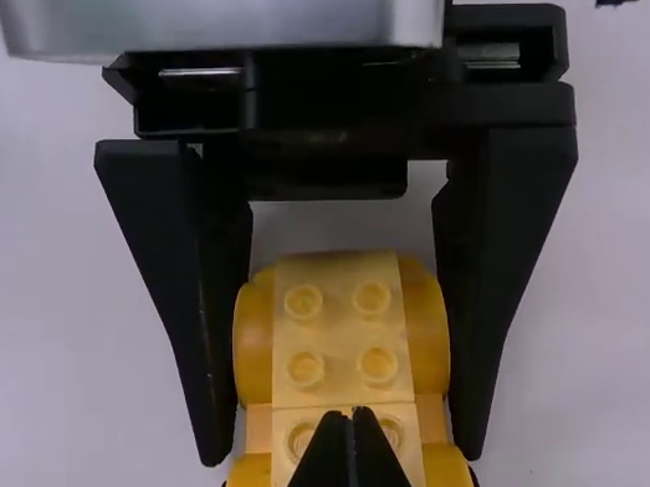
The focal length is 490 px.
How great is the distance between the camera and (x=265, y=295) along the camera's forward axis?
0.116 meters

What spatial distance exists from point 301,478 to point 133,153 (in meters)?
0.070

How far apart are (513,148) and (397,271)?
3.8cm

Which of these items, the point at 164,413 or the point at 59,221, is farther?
the point at 59,221

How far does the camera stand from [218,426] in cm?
12.0

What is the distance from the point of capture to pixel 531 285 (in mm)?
157

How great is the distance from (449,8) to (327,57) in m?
0.032

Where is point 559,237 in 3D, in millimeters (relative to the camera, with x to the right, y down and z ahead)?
(82, -2, 166)

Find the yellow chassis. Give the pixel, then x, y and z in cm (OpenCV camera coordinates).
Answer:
[342, 342], at (0.4, 2.2, 10.7)

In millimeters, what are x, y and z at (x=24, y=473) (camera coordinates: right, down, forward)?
(-84, 64, 136)

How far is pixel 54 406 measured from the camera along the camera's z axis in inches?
5.74

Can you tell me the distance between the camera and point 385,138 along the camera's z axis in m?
0.106

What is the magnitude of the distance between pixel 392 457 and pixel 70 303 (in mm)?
133

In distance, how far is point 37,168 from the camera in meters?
0.195

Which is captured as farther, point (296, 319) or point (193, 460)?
point (193, 460)

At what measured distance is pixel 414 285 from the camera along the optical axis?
0.116 meters

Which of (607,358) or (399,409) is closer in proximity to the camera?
(399,409)

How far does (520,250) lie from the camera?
10.3cm
